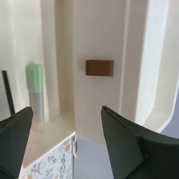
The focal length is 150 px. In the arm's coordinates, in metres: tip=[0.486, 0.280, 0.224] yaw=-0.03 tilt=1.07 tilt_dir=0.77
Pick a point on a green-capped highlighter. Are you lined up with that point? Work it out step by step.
Green-capped highlighter: at (35, 97)
Going straight down, the gripper lands at: (10, 95)
Error right in the picture ≈ 0.045 m
Error up in the picture ≈ -0.010 m
Picture right, in the arm's axes = (cos(yaw), sin(yaw)) = (cos(-0.03), sin(-0.03)) = (1.000, -0.030)
Picture up, in the arm's axes = (-sin(yaw), cos(yaw)) = (0.030, 1.000)
Move = error right · picture right + error up · picture up = 0.045 · (1.000, -0.030) + (-0.010) · (0.030, 1.000) = (0.045, -0.011) m
New position = tip + move = (0.486, 0.280) + (0.045, -0.011) = (0.531, 0.269) m
Length of the move = √(0.045² + (-0.011)²) = 0.046 m
Lined up (within 0.02 m)? 0.046 ≥ 0.02, so no
